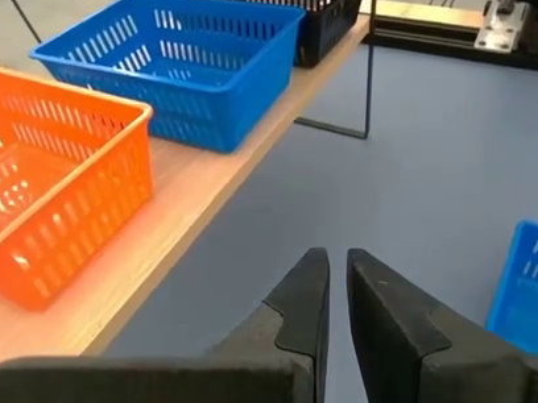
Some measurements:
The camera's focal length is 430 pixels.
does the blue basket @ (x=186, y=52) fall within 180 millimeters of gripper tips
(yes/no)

No

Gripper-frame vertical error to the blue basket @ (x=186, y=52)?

Up 45 millimeters

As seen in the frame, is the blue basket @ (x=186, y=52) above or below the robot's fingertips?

Above

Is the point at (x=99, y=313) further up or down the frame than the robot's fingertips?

Down

